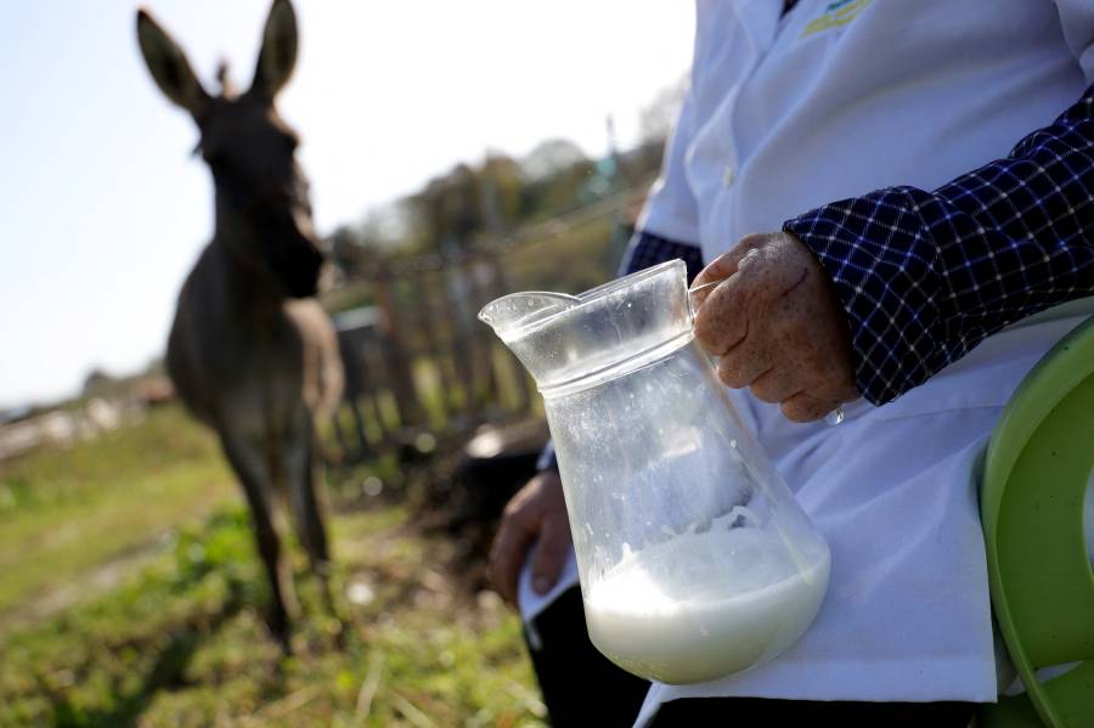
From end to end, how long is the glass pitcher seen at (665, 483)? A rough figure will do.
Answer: The true length of the glass pitcher seen at (665, 483), not its pixel size, is 22 centimetres.
